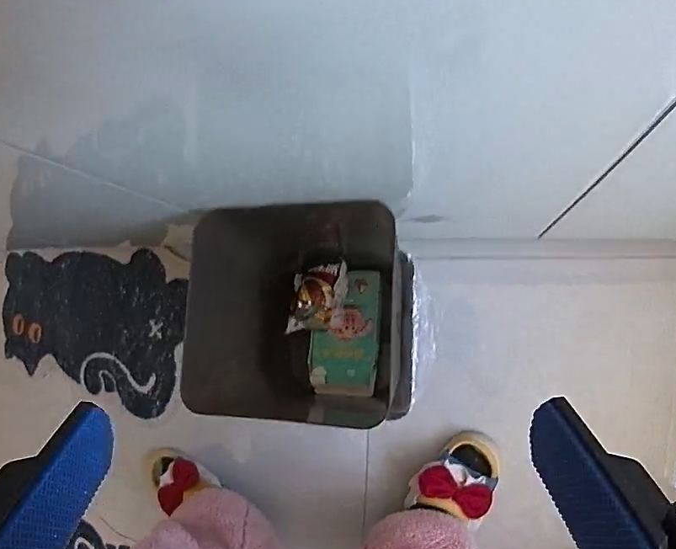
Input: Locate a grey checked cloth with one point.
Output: not in view
Input: Quick one: depth of the surface at <176, 345> (inches)?
Output: about 35 inches
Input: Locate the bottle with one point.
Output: not in this picture
Input: Let me know the depth of the wrapper at <313, 290>. Use inches.
Output: about 24 inches
Input: Can you tell if the surface at <82, 258> is closer to the camera than the bin? Yes or no?
Output: no
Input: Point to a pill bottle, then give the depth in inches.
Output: not found
Input: Depth to the surface at <198, 405>, please. Use inches.
Output: about 18 inches
Input: Determine whether the carton is positioned at a distance of less than 41 inches from the camera. Yes or no?
Output: yes
